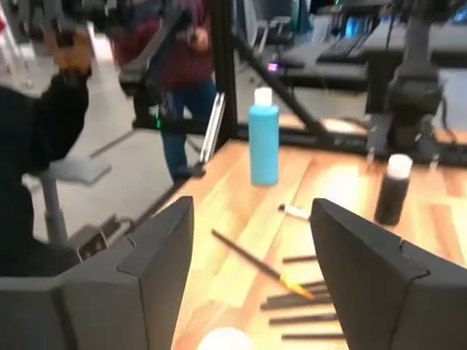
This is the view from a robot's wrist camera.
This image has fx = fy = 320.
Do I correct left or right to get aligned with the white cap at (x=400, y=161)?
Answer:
right
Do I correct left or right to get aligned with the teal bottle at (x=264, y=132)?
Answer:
right
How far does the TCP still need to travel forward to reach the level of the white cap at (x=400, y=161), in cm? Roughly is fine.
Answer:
approximately 29cm
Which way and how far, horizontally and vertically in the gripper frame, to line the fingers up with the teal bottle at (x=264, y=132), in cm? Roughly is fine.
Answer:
5cm to the right, 5cm down
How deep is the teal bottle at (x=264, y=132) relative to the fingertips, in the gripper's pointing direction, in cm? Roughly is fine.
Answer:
approximately 39cm
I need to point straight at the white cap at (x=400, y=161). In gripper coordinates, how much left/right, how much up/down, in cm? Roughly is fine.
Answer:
21cm to the right, 7cm down
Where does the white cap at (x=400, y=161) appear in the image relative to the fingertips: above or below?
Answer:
above
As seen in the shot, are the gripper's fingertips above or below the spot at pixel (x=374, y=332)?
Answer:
above
